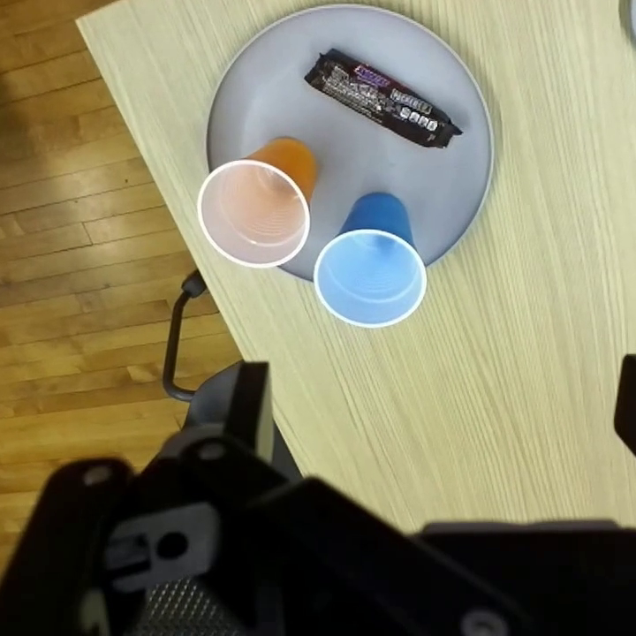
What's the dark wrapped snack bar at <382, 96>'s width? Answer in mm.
~37mm
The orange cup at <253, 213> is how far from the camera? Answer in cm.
~58.7cm
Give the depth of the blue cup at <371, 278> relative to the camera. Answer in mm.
~616mm
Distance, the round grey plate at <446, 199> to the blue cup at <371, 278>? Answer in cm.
~10.2cm
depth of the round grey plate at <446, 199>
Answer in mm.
~606mm
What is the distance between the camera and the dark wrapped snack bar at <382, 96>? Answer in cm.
~55.9cm
